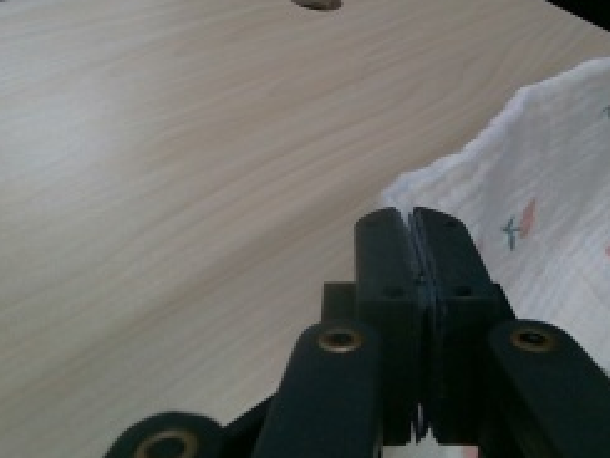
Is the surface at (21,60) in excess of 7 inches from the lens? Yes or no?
Yes.
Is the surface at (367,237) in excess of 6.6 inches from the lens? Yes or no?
No.
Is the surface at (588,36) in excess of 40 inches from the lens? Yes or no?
No.
